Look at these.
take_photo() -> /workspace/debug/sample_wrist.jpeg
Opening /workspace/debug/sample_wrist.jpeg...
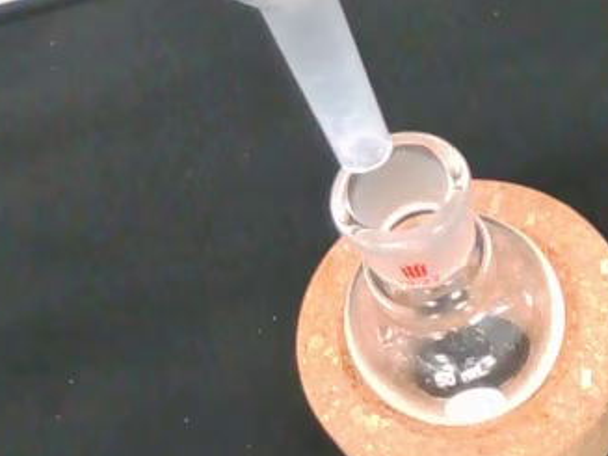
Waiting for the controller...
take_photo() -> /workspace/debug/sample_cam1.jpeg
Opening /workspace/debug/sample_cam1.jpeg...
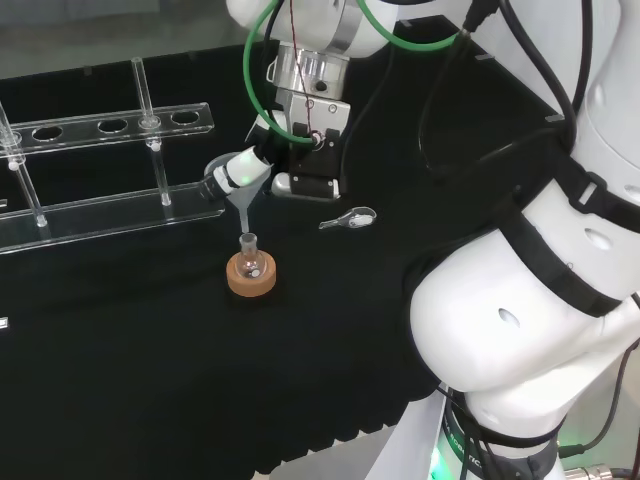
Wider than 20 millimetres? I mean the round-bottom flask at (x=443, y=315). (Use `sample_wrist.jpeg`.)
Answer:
Yes.
